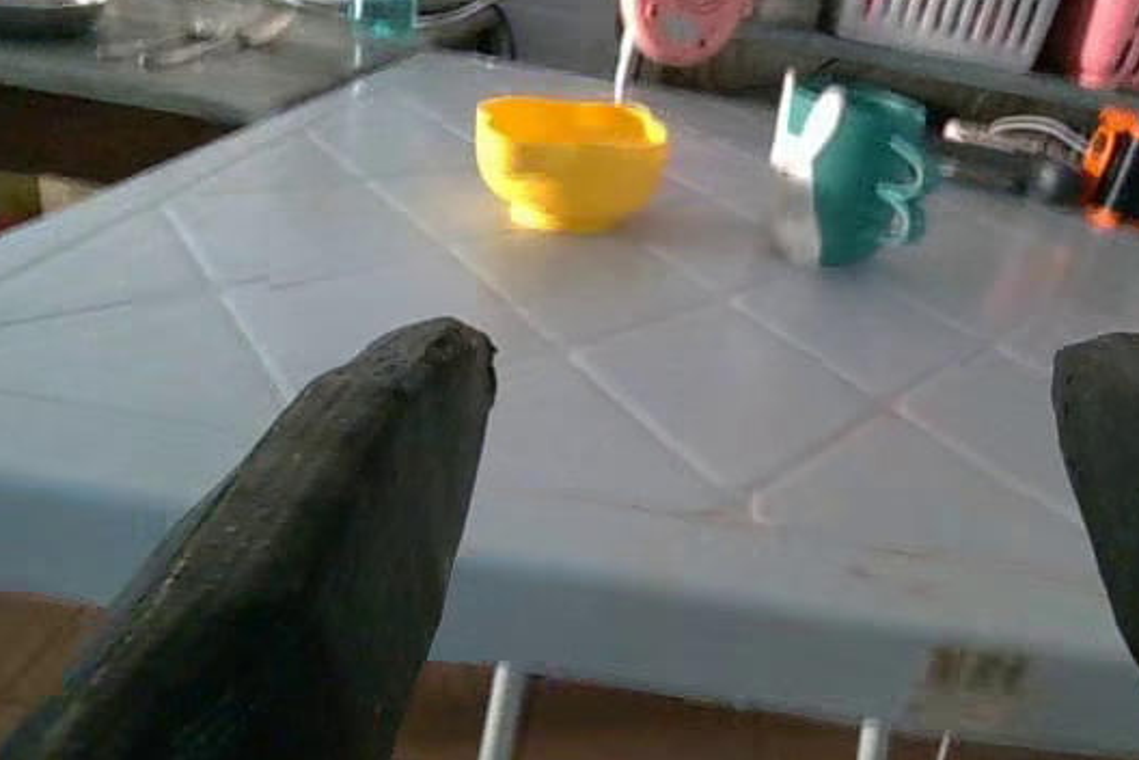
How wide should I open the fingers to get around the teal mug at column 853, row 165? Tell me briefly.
I'd put it at 88 millimeters.
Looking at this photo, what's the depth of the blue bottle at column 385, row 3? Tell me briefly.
Depth: 923 millimeters.
